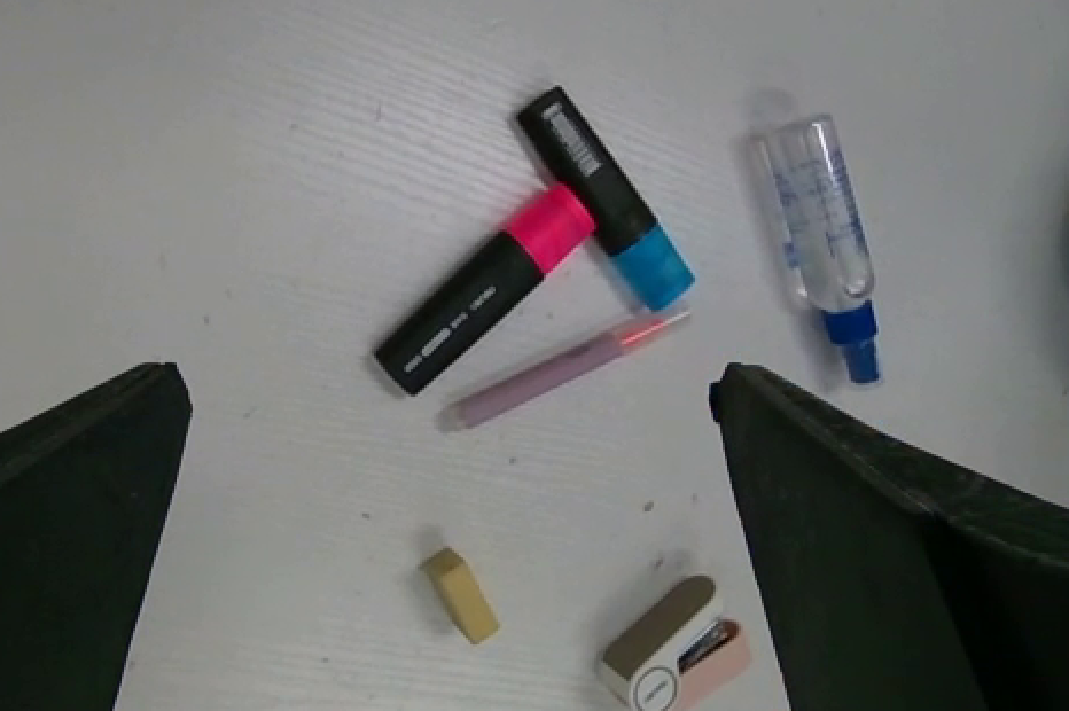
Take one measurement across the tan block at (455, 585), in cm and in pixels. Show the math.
True size ≈ 3.8 cm
Opposite edges: (436, 554), (487, 638)
Size in the image = √((487 − 436)² + (638 − 554)²) = 98 px
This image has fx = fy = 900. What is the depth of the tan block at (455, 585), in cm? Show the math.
Distance from the camera = focal length × true size / size in the image = 900 × 3.8 / 98 = 34.9 cm
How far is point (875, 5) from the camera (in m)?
0.45
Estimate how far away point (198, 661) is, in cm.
33.2
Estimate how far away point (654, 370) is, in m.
0.40
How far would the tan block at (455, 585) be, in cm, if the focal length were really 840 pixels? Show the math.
Distance from the camera = focal length × true size / size in the image = 840 × 3.8 / 98 = 32.6 cm
